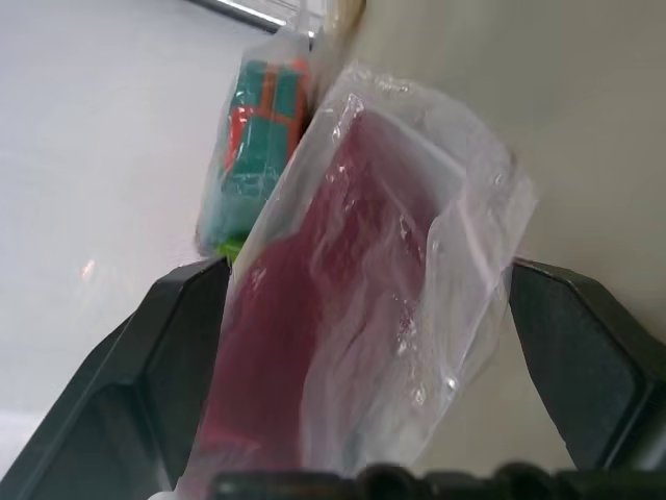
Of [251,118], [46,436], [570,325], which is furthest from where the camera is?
[251,118]

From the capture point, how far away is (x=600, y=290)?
76 mm

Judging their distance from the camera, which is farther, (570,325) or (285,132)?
(285,132)

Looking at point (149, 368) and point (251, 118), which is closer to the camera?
point (149, 368)

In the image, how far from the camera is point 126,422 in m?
0.061

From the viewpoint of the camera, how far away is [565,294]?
7.8 cm

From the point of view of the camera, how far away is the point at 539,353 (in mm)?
85

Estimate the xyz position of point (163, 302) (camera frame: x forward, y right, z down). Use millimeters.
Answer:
(71, -29, 9)

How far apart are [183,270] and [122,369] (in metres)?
0.030

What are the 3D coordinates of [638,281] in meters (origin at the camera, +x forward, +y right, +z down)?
(0.077, 0.058, 0.006)

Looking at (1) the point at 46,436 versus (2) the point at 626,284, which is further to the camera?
(2) the point at 626,284

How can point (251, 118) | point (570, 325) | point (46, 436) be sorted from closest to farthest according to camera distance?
point (46, 436) < point (570, 325) < point (251, 118)

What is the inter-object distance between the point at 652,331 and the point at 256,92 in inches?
19.91

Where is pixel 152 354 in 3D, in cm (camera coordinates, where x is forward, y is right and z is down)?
(6.3, -2.8, 1.6)

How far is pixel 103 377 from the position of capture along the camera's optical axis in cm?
6.0

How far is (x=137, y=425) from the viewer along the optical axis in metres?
0.062

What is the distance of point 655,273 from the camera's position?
0.074 meters

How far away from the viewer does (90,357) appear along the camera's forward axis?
6.4 centimetres

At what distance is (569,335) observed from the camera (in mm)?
76

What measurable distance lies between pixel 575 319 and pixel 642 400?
17 mm

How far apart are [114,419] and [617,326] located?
81mm

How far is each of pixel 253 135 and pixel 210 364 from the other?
0.418m
